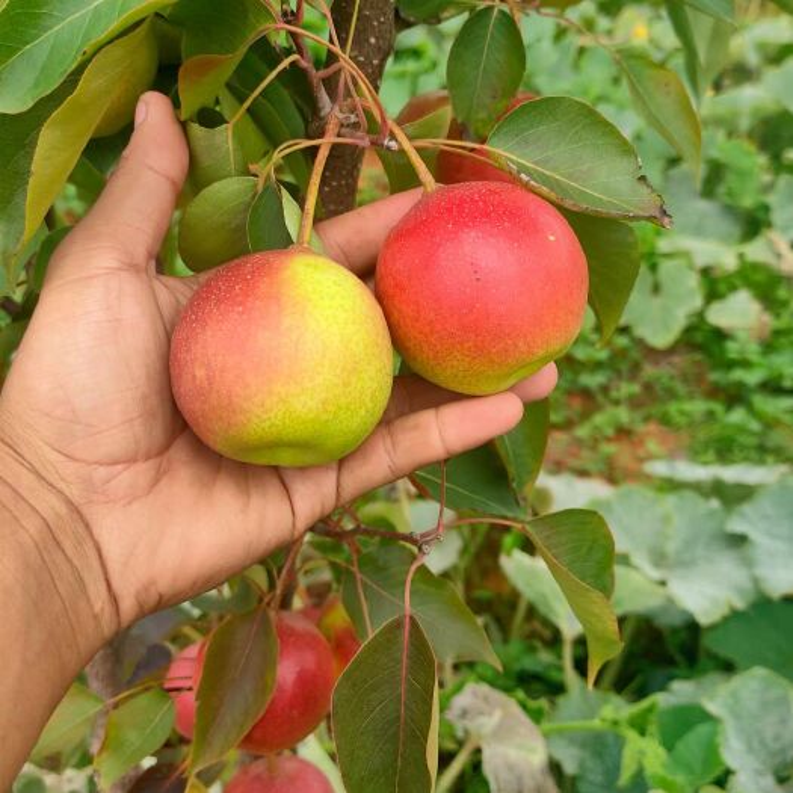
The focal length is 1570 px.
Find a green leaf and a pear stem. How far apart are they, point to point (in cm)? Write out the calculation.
Green leaf: at (89, 115), depth ≈ 50.5 cm
Pear stem: at (316, 180), depth ≈ 53.3 cm
Gap across the image ≈ 7.3 cm
Depth gap = 53.3 - 50.5 = 2.8 cm
Distance = sqrt(gap across the image^2 + depth gap^2) = sqrt(7.3^2 + 2.8^2) = 7.8 cm
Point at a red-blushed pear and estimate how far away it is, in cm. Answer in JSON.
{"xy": [281, 360], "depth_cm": 49.9}
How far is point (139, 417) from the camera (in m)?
0.566
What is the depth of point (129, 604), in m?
0.580
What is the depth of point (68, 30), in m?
0.482
